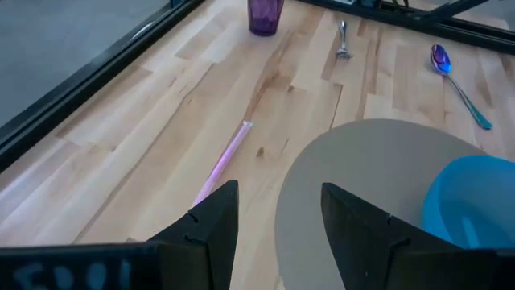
1. How much lateral travel brings the tool tip in line with the pink straw?
a) 5.2 cm right
b) 5.2 cm left
b) 5.2 cm left
